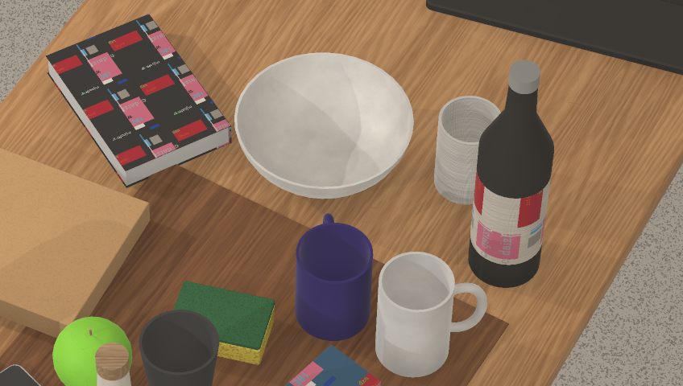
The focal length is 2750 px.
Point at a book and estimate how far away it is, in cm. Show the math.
Location: (138, 100)
Edge pixels: (88, 133), (186, 66)
Size in pixels = sqrt((186 - 88)**2 + (133 - 66)**2) = 119 px
Actual size ~ 13.4 cm
Distance = focal length * actual size / size in pixels = 2750 * 13.4 / 119 = 309.7 cm
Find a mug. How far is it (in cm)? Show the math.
Location: (333, 281)
Edge pixels: (334, 219), (334, 340)
Size in pixels = 340 - 219 = 121 px
Actual size ~ 12.7 cm
Distance = focal length * actual size / size in pixels = 2750 * 12.7 / 121 = 288.6 cm
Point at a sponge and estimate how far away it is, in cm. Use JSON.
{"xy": [232, 318], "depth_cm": 280.6}
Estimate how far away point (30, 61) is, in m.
4.18
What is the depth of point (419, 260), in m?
2.77
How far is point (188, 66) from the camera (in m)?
3.07
